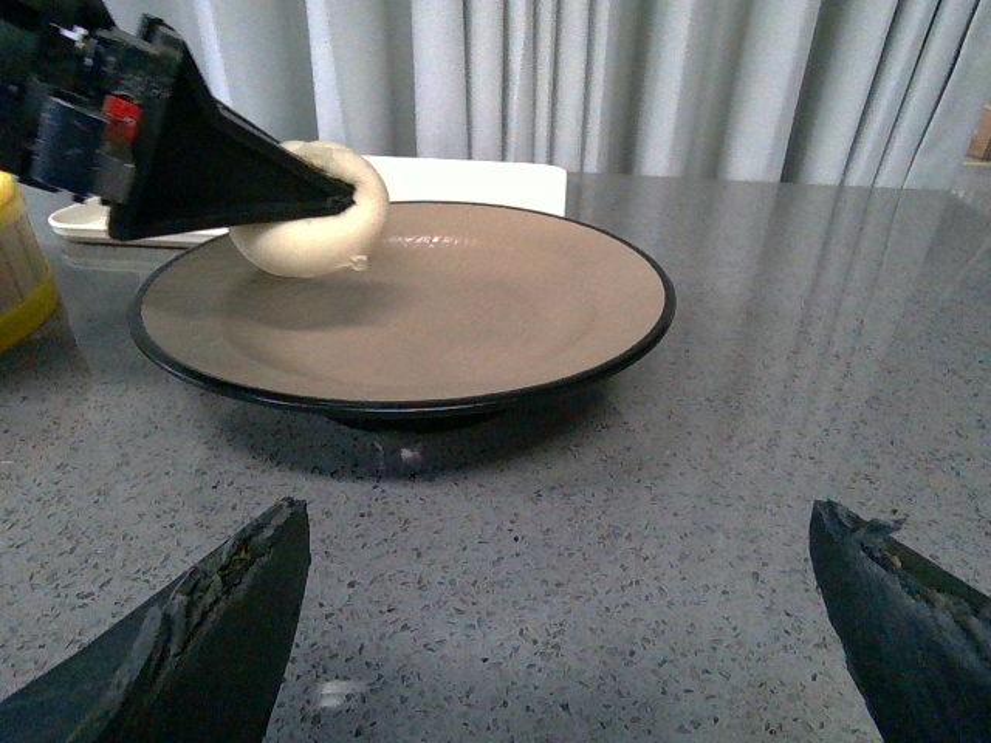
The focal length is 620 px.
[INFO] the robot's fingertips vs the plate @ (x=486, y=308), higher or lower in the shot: lower
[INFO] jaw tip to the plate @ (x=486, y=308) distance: 22 cm
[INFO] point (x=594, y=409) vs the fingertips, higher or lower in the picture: higher
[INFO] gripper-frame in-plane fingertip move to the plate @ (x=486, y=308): left by 1 cm and down by 6 cm
